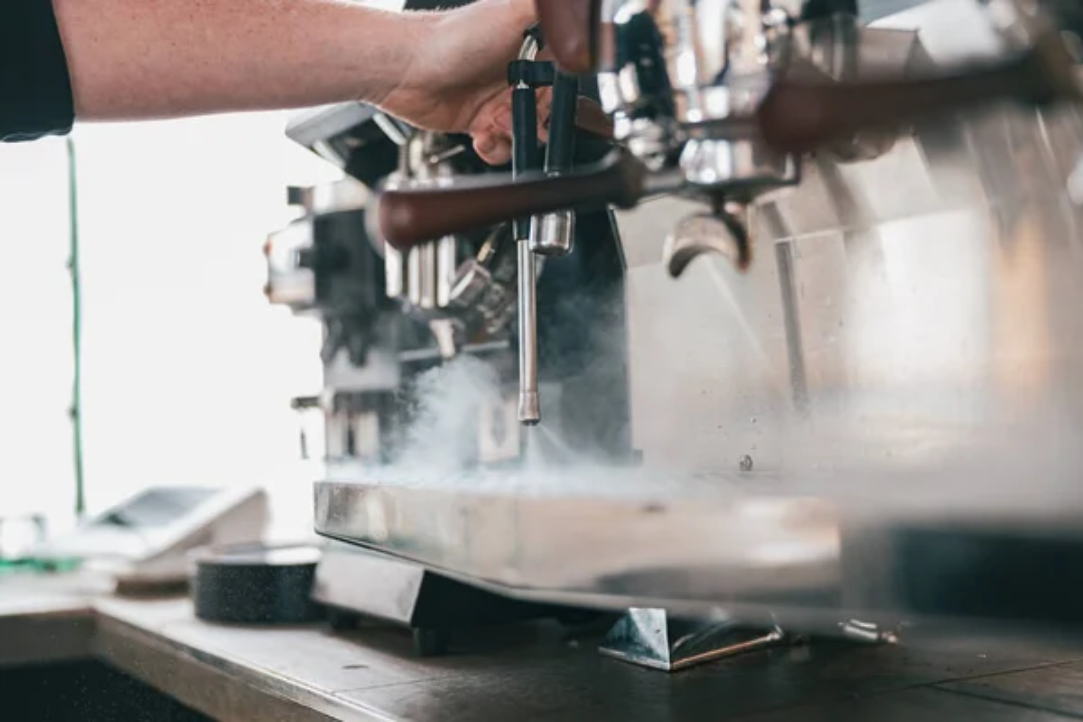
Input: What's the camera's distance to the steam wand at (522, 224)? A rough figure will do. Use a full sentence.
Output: The distance between the camera and the steam wand at (522, 224) comes out to 113 cm.
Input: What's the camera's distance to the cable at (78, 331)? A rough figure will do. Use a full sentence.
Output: The distance between the camera and the cable at (78, 331) comes out to 256 cm.
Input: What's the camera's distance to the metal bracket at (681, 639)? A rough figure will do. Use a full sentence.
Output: The distance between the camera and the metal bracket at (681, 639) comes out to 118 cm.
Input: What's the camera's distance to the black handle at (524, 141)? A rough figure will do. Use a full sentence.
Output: The distance between the camera and the black handle at (524, 141) comes out to 109 cm.
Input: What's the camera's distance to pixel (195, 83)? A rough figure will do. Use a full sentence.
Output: The distance between the camera and pixel (195, 83) comes out to 121 cm.
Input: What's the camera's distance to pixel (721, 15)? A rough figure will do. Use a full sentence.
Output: The distance between the camera and pixel (721, 15) comes out to 89 cm.
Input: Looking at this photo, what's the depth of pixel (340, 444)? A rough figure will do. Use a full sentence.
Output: The image puts pixel (340, 444) at a depth of 181 cm.
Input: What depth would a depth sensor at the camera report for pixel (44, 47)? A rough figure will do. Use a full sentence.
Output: The range from the camera to pixel (44, 47) is 116 cm.
